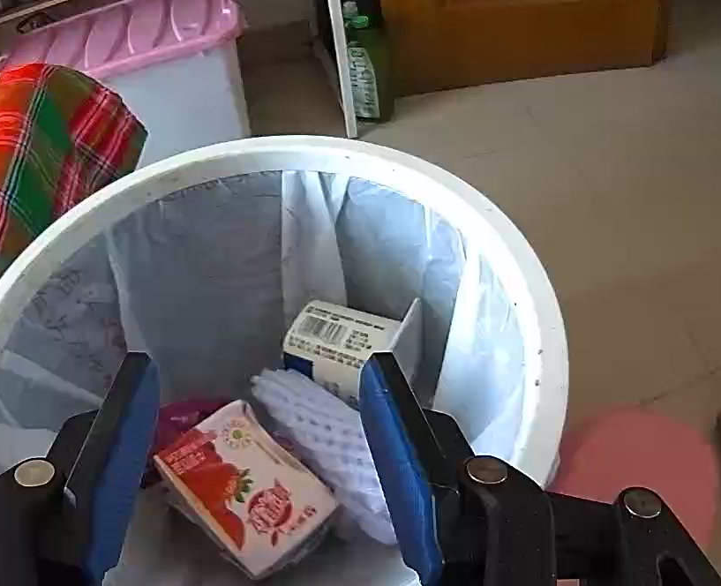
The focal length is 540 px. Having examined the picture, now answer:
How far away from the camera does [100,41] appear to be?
851 millimetres

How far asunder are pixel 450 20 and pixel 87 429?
1.186 m

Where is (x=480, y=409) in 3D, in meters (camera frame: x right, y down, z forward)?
(0.052, 0.049, 0.223)

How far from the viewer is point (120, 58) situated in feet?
2.603

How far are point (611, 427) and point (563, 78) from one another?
3.356 feet

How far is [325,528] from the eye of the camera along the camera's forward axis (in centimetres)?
22.3

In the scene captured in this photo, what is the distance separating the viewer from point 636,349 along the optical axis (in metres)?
0.770

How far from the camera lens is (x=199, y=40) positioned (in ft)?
2.627

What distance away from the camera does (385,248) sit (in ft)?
0.913

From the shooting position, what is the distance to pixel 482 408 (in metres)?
0.222

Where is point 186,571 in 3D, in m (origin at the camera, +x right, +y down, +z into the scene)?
(-0.068, 0.121, 0.202)

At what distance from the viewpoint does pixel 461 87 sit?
1.214 m

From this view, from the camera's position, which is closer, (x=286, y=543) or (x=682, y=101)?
(x=286, y=543)

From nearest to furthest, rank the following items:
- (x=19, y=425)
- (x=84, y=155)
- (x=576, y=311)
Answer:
(x=19, y=425)
(x=84, y=155)
(x=576, y=311)

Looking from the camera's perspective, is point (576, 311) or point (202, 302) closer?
point (202, 302)

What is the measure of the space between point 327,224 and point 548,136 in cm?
96.0

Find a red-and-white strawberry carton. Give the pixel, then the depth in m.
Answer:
(246, 488), 0.224 m

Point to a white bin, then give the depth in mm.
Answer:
[48,274], 229 mm

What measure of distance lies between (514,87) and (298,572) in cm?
123.3
